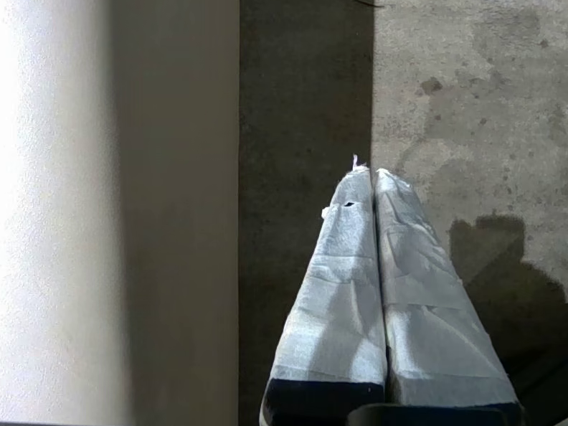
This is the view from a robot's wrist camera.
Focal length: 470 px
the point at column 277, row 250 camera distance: 588 mm
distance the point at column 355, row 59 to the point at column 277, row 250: 250 mm
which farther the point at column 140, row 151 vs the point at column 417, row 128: The point at column 417, row 128
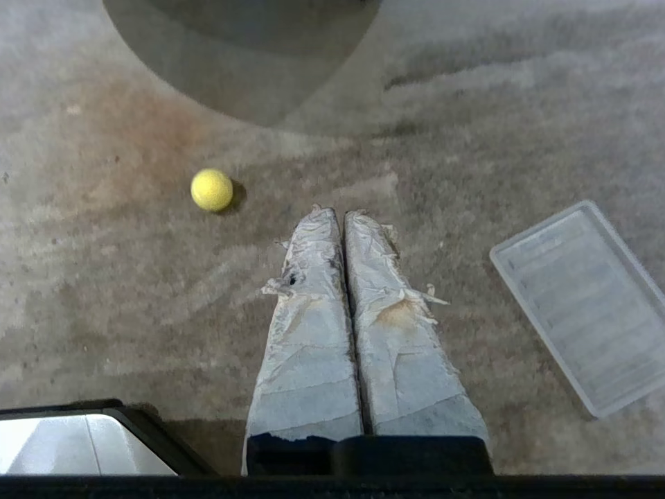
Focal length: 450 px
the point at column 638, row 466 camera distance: 615 mm
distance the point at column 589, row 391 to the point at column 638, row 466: 104 mm
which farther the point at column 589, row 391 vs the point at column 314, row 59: The point at column 314, row 59
